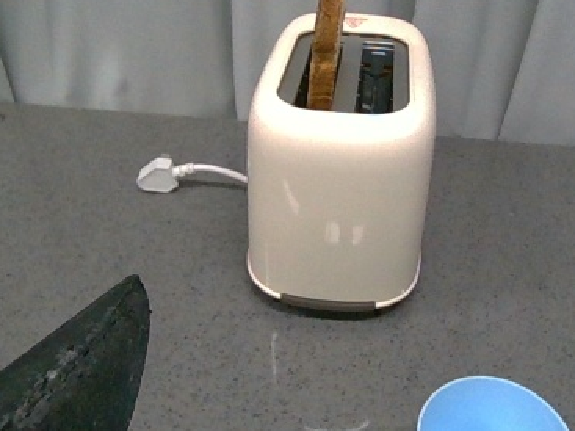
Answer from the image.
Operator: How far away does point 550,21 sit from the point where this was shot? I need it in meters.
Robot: Roughly 0.600 meters from the viewpoint.
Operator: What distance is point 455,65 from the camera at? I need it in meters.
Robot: The depth is 0.653 meters.
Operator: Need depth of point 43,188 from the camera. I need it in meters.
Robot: The camera is 0.623 meters from point 43,188.
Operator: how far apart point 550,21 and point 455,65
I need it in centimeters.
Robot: Approximately 10.6 centimeters.
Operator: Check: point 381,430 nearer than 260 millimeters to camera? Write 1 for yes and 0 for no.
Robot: 0
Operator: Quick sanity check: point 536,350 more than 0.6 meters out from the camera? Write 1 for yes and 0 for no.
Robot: 0
